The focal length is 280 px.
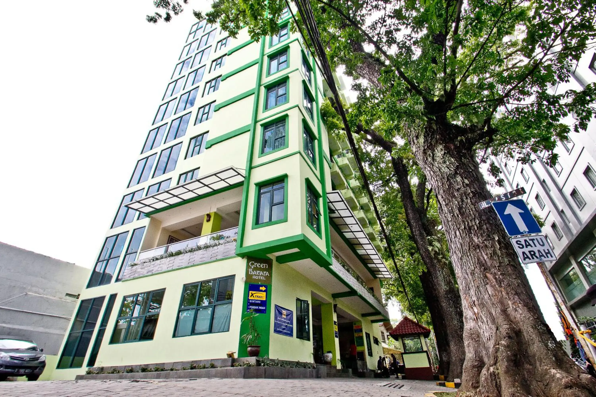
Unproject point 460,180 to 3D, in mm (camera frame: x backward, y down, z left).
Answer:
(-5480, -343, -3164)

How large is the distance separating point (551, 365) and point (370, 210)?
78.0 ft

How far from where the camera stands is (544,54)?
583 centimetres

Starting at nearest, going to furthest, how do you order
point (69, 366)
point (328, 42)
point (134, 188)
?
point (328, 42), point (69, 366), point (134, 188)

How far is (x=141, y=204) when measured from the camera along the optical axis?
50.3ft

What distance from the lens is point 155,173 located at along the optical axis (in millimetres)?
19484

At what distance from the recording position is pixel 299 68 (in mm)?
16297

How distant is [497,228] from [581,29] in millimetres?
4528

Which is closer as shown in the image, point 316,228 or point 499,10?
point 499,10

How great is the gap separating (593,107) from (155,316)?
16110mm

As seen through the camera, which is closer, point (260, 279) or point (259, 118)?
point (260, 279)

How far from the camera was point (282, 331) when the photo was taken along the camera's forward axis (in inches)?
417

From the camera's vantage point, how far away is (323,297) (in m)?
15.1

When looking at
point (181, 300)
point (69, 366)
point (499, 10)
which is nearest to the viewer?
point (499, 10)

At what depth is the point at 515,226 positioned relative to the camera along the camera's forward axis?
424 centimetres

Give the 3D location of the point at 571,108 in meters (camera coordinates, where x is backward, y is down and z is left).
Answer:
(-6.41, -2.06, -6.25)

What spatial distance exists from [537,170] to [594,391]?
28500 mm

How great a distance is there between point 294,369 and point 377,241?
59.7 feet

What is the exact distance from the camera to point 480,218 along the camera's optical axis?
4.87 meters

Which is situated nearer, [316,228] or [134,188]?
[316,228]

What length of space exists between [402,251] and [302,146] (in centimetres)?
831

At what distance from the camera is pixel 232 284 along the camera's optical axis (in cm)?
1088

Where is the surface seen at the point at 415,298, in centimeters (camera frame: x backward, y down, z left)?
(-2156, 765, -904)
